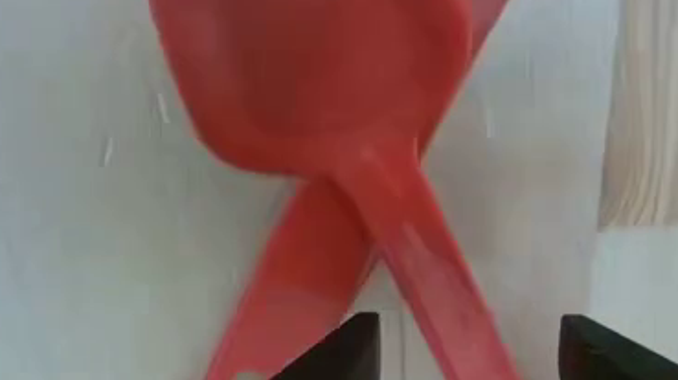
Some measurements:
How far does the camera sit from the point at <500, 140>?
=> It's about 12 centimeters away.
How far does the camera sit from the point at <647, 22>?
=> It's about 11 centimeters away.
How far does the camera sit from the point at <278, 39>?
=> It's about 11 centimeters away.
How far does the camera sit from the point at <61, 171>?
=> It's about 12 centimeters away.
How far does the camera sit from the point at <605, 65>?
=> It's about 11 centimeters away.
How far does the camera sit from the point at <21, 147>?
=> It's about 11 centimeters away.
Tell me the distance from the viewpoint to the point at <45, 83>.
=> Its depth is about 11 centimeters.
